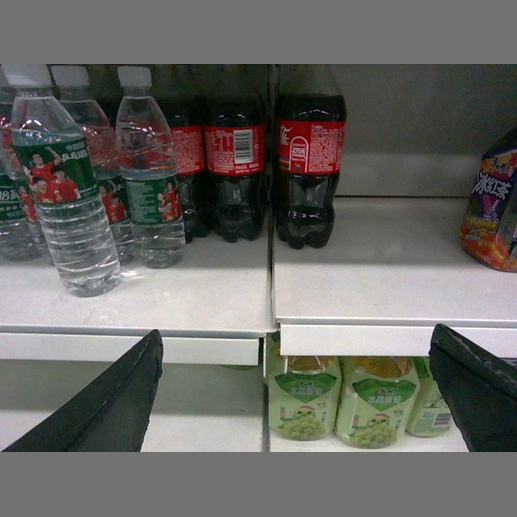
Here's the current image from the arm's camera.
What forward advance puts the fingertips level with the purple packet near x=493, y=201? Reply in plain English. The purple packet near x=493, y=201: 11.4 in.
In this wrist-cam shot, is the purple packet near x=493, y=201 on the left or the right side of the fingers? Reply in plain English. Right, I think.
